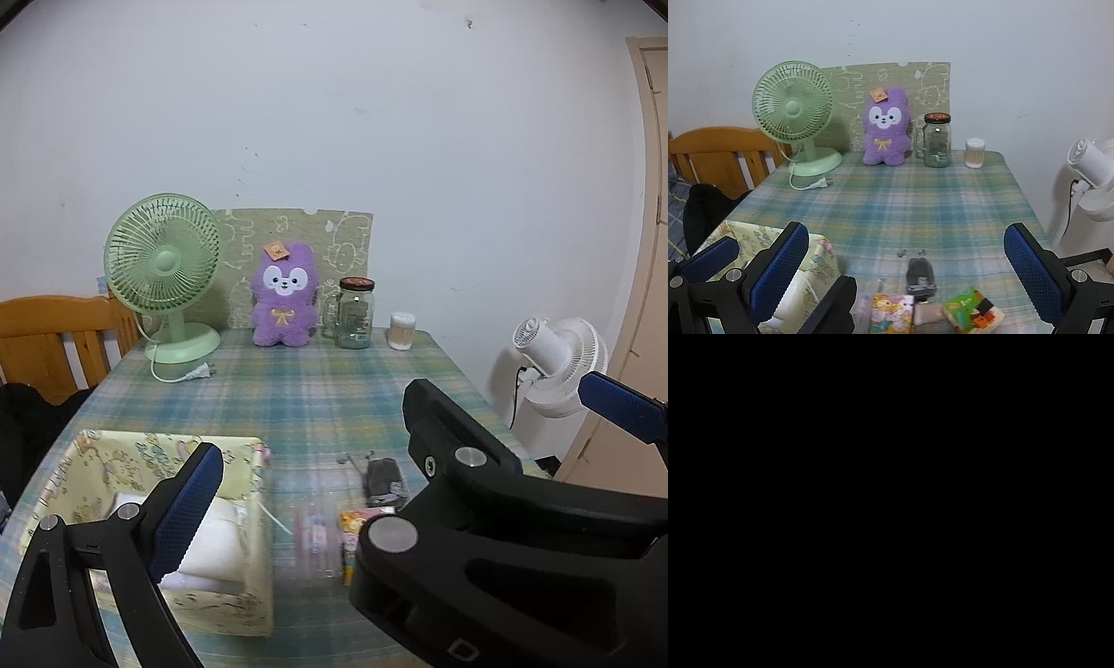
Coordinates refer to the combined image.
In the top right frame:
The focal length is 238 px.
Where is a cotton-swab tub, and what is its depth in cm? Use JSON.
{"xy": [975, 153], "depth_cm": 63.2}
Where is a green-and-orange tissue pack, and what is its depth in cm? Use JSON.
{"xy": [972, 314], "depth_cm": 24.6}
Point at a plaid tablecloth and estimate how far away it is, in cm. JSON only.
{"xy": [908, 200], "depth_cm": 52.5}
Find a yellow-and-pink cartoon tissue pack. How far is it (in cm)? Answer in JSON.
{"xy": [889, 320], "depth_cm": 23.3}
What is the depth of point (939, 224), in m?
0.445
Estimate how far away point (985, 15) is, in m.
0.577
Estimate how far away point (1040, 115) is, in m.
0.686
